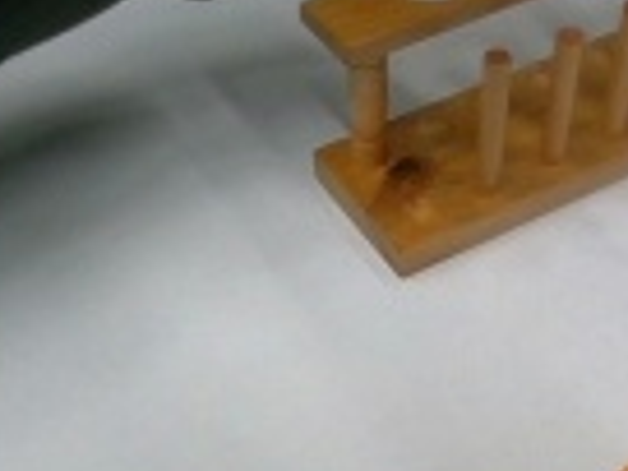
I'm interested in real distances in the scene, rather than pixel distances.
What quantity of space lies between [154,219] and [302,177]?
62 millimetres

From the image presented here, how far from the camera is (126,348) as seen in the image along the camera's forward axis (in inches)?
13.91

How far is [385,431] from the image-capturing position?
32.2cm

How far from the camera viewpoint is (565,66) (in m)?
0.351

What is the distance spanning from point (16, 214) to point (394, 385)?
17.6 cm

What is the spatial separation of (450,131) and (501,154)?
4.4 centimetres

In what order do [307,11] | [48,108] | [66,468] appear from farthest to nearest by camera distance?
[48,108] > [307,11] > [66,468]

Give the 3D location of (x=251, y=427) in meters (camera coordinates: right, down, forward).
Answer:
(-0.020, 0.061, 0.326)

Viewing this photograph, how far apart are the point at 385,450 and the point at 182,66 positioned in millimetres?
235

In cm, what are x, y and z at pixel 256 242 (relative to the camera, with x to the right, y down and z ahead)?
(-2.2, 0.2, 38.8)

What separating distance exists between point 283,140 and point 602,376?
0.172 meters

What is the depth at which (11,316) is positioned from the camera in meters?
0.369

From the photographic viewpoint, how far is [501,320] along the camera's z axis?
0.351m

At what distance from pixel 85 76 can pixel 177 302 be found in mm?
160

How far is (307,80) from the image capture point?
1.520 feet

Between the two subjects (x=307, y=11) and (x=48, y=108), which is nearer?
(x=307, y=11)

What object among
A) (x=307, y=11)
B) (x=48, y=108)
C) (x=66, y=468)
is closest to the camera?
(x=66, y=468)

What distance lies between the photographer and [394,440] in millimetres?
319

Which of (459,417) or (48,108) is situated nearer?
(459,417)

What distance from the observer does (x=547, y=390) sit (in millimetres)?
329

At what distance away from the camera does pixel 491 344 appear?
1.129 feet

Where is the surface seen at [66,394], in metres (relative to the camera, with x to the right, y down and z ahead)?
(-0.083, 0.053, 0.341)
